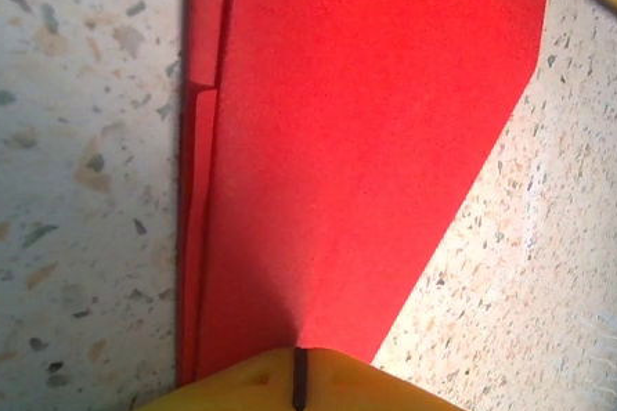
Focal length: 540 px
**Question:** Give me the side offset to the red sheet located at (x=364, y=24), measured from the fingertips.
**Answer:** 0.4 in right.

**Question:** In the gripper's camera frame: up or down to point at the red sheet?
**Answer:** Up.

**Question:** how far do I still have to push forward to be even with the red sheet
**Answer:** 0.7 in.

